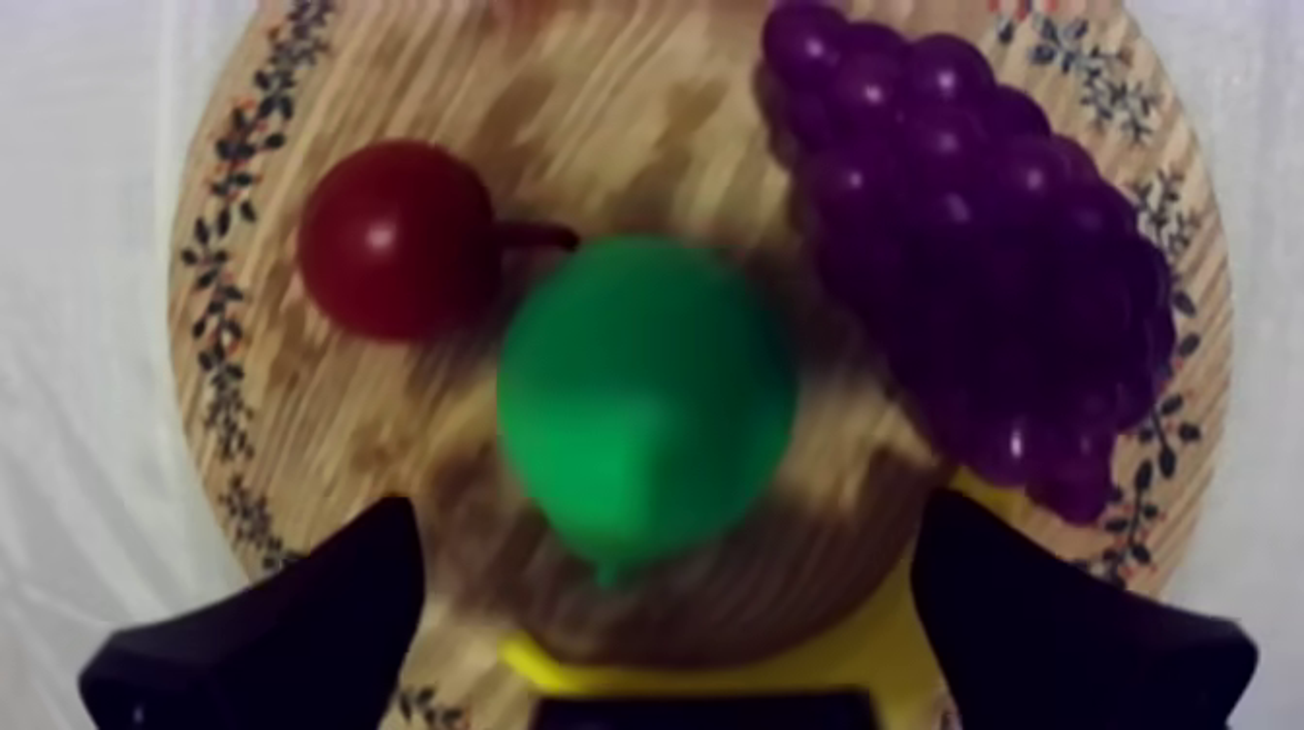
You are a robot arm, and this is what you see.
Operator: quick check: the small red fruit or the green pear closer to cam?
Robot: The green pear
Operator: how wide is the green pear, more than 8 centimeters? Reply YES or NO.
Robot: NO
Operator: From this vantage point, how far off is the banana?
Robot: 21.2 centimeters
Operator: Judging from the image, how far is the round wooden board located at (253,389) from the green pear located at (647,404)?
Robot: 15.6 centimeters
